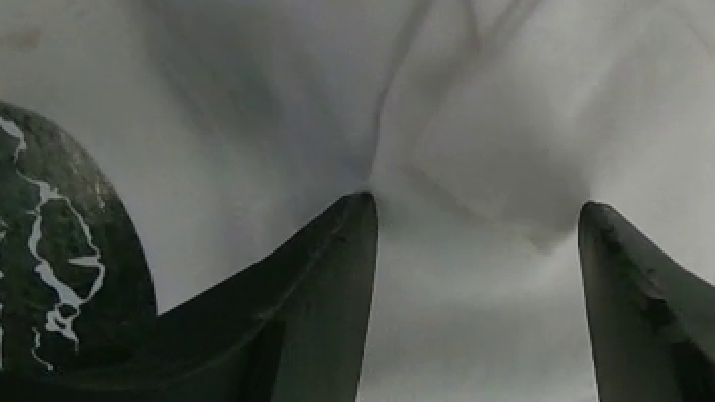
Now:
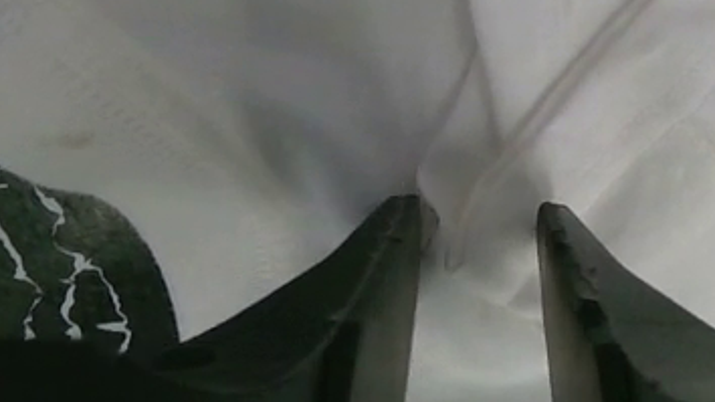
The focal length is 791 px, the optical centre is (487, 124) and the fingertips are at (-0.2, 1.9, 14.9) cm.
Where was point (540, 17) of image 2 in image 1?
out of view
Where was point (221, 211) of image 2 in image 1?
[185, 126]
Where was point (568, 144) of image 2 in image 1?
[551, 39]
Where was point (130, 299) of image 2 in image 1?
[100, 232]
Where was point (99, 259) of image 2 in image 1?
[66, 188]
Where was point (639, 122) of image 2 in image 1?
[622, 13]
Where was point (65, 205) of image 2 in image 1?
[25, 128]
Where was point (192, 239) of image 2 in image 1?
[157, 162]
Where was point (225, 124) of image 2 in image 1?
[183, 20]
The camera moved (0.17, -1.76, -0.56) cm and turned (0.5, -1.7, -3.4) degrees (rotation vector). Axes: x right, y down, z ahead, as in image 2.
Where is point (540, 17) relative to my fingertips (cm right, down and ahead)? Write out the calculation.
In image 1: out of view, so can't triangulate
Estimated depth ≈ 14.2 cm
Right of the camera = (x - centre x) * depth / focal length = (540 - 487) * 14.2 / 791 = 1.0 cm
Down from the camera = (y - centre y) * depth / focal length = (17 - 124) * 14.2 / 791 = -1.9 cm
From the fingertips = (right, down, depth) - fingertips = (1.0, -1.9, 14.2) - (-0.2, 1.9, 14.9) = (1.2, -3.8, -0.7) cm
Between the fingers? no
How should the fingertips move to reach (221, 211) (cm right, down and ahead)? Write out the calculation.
In image 1: (185, 126)
Lens distortion: small
With the camera's turn undone = (185, 126) rotated by (-0.5, 1.7, 3.4) degrees = (212, 116)
Disparity in y = 116 - 211 = -95 px
Pixels from centre = 116 - 124 = -8 px
Depth = (focal length * move down - pixels from centre * move ahead) / disparity = (791 * (-1.76) - (-8) * (-0.56)) / (-95) = (-1392.16 - 4.48) / (-95) = -1396.64 / (-95) = 14.7 cm
Right of the camera = (x - centre x) * depth / focal length = (221 - 487) * 14.7 / 791 = -4.9 cm
Down from the camera = (y - centre y) * depth / focal length = (211 - 124) * 14.7 / 791 = 1.6 cm
From the fingertips = (right, down, depth) - fingertips = (-4.9, 1.6, 14.7) - (-0.2, 1.9, 14.9) = (-4.7, -0.3, -0.2) cm
Between the fingers? maybe
